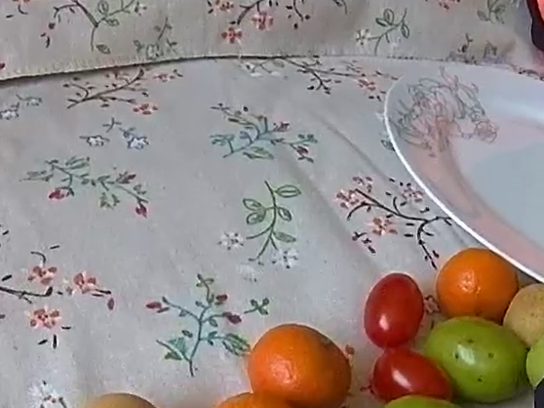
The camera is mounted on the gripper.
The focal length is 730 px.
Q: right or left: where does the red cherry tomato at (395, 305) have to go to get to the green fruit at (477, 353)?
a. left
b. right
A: b. right
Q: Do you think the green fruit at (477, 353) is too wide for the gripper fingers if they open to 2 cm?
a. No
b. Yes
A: b. Yes
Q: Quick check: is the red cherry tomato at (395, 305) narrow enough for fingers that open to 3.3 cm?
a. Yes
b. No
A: a. Yes
